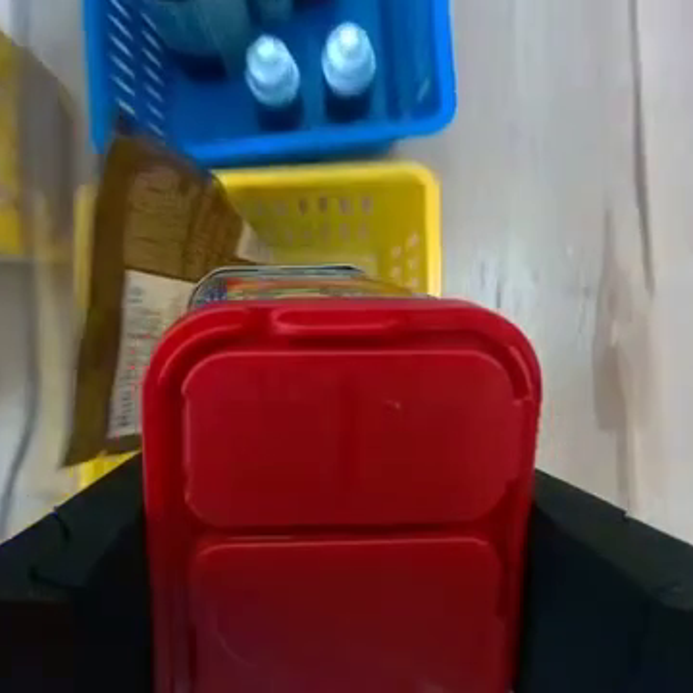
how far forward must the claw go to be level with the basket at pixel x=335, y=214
~11.3cm
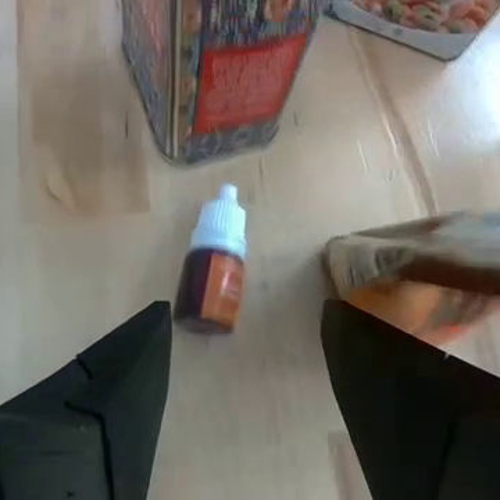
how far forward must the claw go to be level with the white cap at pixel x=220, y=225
~3.3cm
